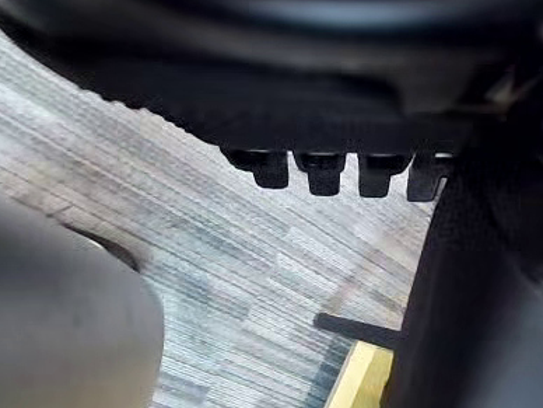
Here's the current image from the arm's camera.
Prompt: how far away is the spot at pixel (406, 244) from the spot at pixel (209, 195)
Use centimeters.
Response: Roughly 32.7 cm.

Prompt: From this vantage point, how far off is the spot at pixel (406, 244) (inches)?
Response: The depth is 26.7 in.

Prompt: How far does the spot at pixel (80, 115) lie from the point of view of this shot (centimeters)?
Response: 55.8 cm.

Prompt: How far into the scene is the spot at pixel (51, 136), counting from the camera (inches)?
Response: Its depth is about 21.6 in.

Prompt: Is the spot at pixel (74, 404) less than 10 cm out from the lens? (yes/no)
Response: no

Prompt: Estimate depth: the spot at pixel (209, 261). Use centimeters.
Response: Its depth is about 58.7 cm.

